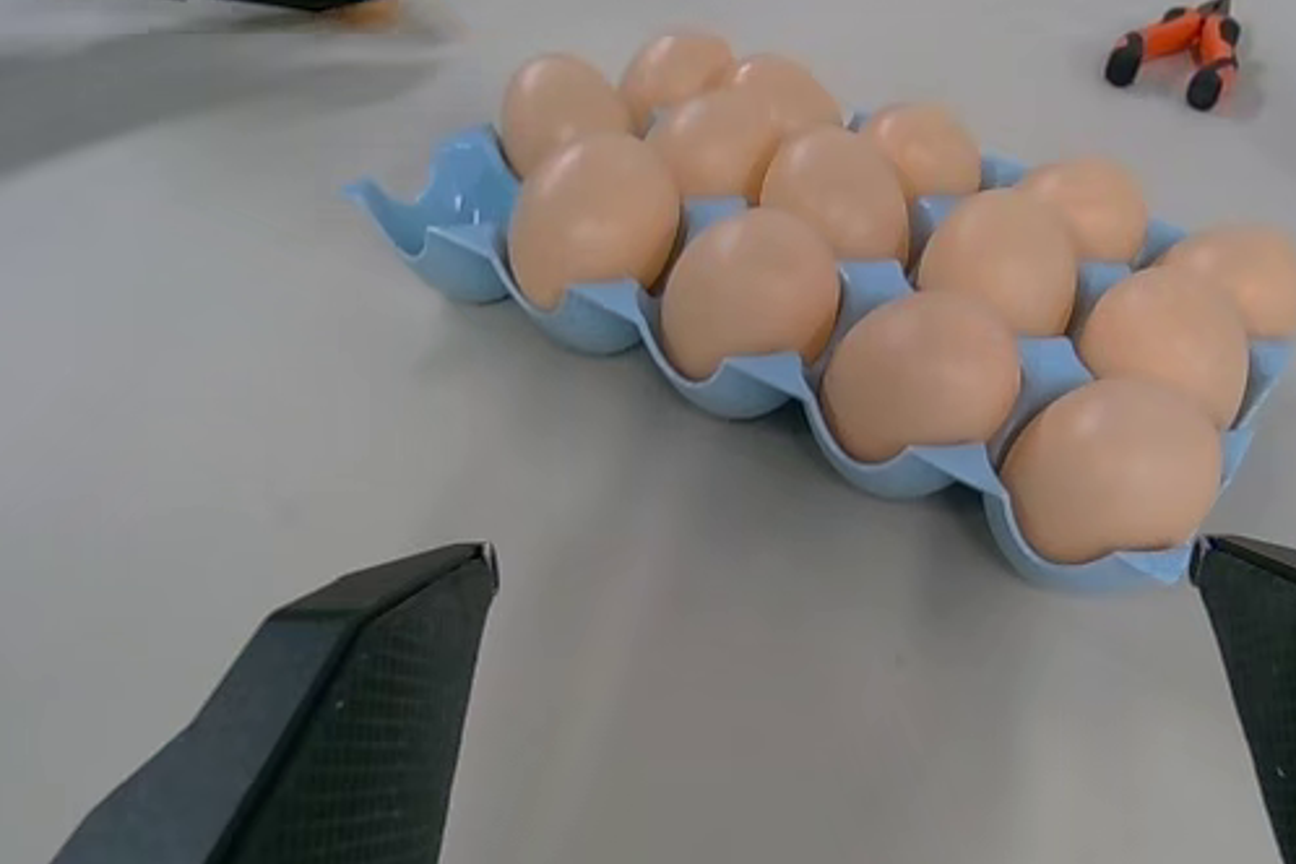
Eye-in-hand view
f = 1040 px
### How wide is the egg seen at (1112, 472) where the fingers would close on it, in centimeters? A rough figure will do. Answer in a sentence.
The real-world width of the egg seen at (1112, 472) is close to 5 centimeters.

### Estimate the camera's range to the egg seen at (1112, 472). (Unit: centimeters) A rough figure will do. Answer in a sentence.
The camera sees the egg seen at (1112, 472) at a depth of 22 centimeters.

